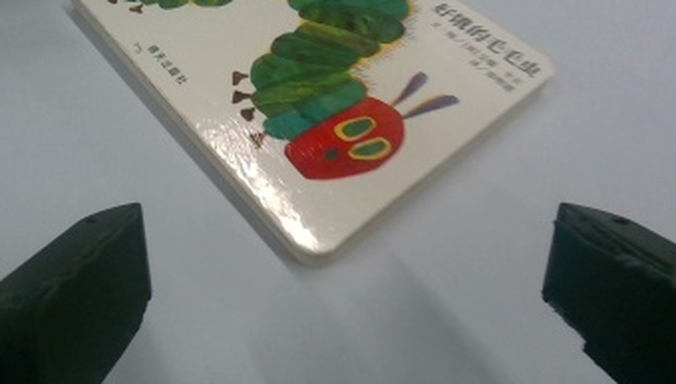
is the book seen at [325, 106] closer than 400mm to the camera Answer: Yes.
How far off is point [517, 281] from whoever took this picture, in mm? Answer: 138
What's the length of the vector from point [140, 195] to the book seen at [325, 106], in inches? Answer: 2.9
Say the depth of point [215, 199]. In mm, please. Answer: 149
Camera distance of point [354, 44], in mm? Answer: 180
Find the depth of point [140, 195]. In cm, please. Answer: 14.8
